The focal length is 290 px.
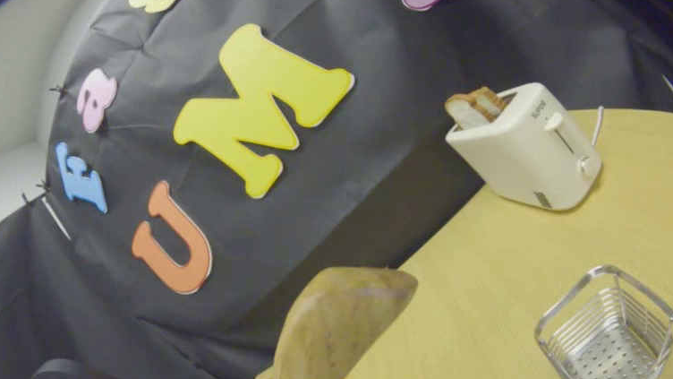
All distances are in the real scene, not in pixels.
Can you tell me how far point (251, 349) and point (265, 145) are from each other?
72.9 cm

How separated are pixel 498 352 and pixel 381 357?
221mm

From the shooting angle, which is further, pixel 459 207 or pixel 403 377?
pixel 459 207

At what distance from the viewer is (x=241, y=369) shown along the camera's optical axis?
819 mm

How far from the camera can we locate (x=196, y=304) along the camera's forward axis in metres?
0.76

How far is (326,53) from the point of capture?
0.53 meters

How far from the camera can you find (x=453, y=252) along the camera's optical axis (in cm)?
50.8

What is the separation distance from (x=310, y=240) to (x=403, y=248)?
0.21 metres

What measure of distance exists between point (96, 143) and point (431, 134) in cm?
96.7

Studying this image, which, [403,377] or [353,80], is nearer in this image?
[403,377]

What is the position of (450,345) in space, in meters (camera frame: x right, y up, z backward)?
(0.160, -0.218, -0.316)

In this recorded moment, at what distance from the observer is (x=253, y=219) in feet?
2.17

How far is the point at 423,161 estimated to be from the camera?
22.53 inches

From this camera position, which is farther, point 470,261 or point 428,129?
point 428,129

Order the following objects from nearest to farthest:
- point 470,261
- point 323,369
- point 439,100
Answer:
point 323,369 < point 470,261 < point 439,100

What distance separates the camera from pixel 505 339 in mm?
256

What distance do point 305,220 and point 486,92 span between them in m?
0.47

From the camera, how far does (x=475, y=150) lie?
43.3 centimetres

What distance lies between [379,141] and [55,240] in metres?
1.26

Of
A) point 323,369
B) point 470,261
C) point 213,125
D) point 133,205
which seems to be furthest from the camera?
point 133,205

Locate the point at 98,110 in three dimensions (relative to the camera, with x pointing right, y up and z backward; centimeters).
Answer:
(-72.4, 36.2, -69.2)

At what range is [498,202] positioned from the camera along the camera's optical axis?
51.1 centimetres

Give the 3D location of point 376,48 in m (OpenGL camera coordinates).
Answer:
(0.083, 0.316, -0.510)
